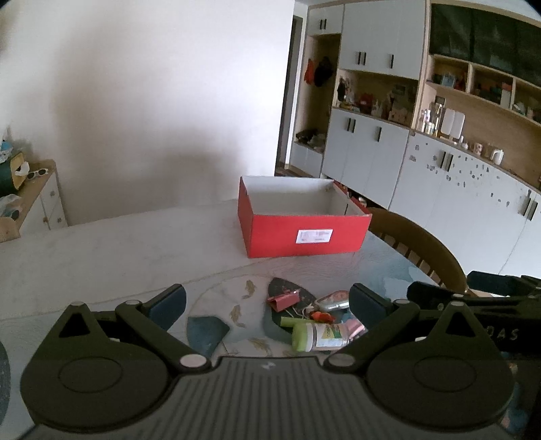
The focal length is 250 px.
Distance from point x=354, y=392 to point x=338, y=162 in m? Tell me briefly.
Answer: From point x=338, y=162 to point x=354, y=392 it is 2.72 m.
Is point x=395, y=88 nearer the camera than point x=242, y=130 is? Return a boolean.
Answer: false
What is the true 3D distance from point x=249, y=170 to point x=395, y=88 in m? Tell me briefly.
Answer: The 3D distance between point x=249, y=170 and point x=395, y=88 comes to 1.82 m.
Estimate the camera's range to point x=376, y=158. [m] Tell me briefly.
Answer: Relative to the camera, point x=376, y=158 sits at a depth of 2.14 m.
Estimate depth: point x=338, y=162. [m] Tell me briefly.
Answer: From the lens, point x=338, y=162 is about 2.57 m away.
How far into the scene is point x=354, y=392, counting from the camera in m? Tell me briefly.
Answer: From the lens, point x=354, y=392 is about 0.04 m away.
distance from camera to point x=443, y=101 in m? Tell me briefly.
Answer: In camera coordinates, point x=443, y=101 has a depth of 1.64 m.
